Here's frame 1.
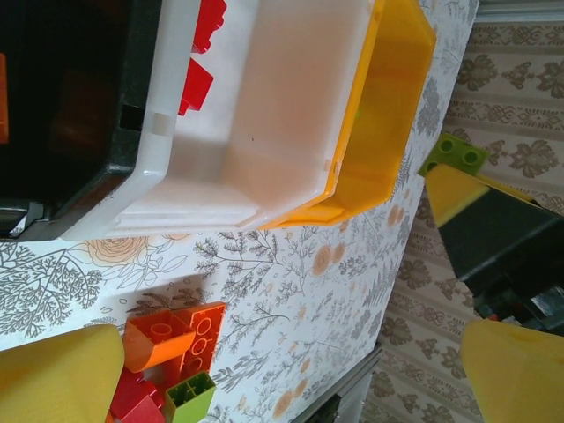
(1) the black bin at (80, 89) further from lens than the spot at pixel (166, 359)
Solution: no
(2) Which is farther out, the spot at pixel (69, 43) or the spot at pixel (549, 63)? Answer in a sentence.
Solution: The spot at pixel (549, 63) is farther.
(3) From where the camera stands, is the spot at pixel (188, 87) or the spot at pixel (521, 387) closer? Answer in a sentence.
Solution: The spot at pixel (521, 387) sits closer.
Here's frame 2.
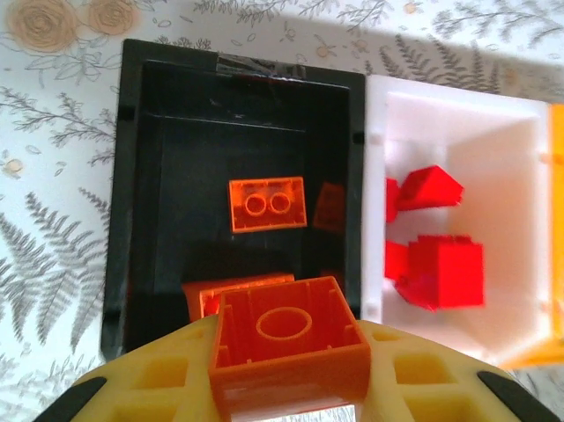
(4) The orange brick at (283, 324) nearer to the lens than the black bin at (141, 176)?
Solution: yes
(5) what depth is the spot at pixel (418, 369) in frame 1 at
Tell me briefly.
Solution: Roughly 73.4 centimeters from the viewpoint.
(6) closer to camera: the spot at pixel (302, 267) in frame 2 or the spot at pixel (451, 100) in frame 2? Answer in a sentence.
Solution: The spot at pixel (451, 100) in frame 2 is nearer the lens.
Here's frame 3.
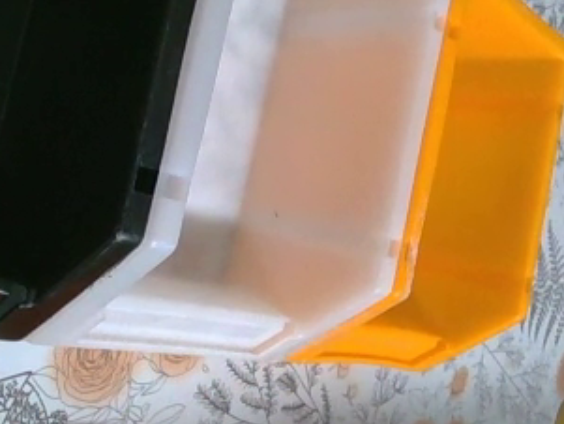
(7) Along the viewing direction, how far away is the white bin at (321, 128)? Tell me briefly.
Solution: 31.1 centimeters from the camera.
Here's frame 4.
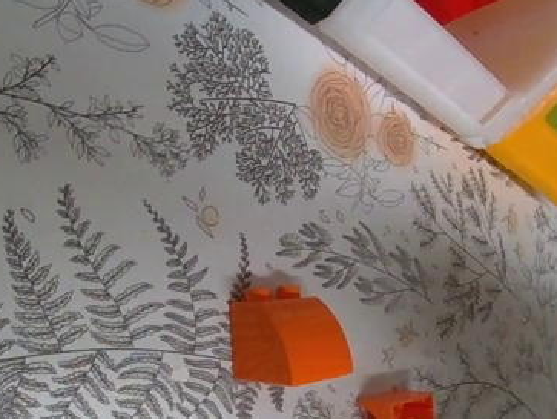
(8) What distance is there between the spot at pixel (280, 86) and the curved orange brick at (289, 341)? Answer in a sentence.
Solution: It's about 10.9 centimeters.
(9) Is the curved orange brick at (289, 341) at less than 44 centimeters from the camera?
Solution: yes
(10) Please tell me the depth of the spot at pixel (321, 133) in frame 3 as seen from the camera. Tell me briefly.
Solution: Roughly 31.1 centimeters.
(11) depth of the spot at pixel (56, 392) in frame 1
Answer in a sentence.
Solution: It's roughly 6.9 centimeters from the lens.
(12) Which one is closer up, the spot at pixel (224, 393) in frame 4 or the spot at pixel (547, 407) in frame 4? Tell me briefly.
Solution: Going with the spot at pixel (224, 393) in frame 4.
